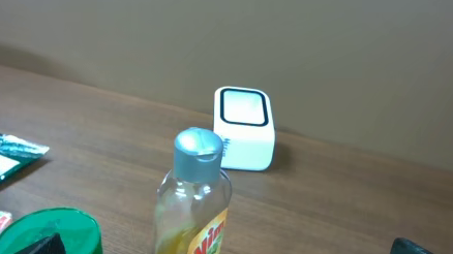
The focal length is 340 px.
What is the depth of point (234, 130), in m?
0.477
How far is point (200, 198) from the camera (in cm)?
21.0
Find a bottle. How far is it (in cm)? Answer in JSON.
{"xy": [193, 193], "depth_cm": 21.0}
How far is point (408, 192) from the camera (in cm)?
49.5
